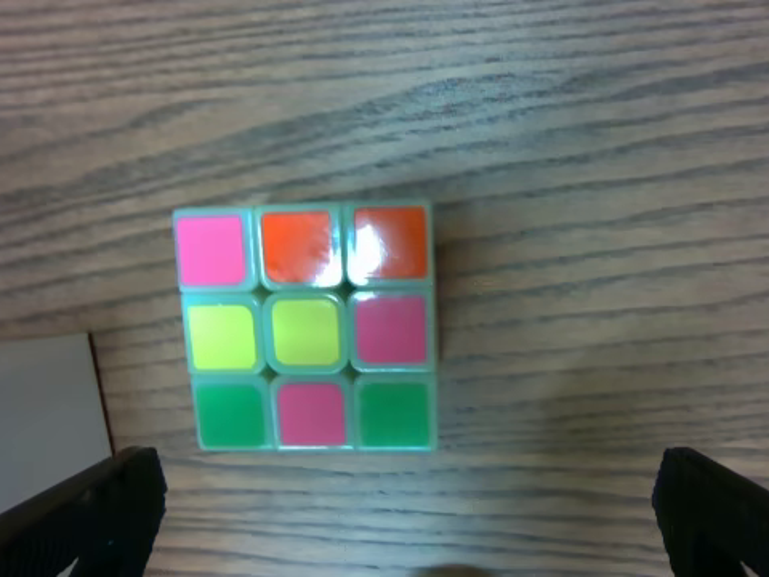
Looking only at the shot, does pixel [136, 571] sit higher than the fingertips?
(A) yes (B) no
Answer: B
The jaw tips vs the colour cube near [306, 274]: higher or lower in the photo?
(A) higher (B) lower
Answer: B
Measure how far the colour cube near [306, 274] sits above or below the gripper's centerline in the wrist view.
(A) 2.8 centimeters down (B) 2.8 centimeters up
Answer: B
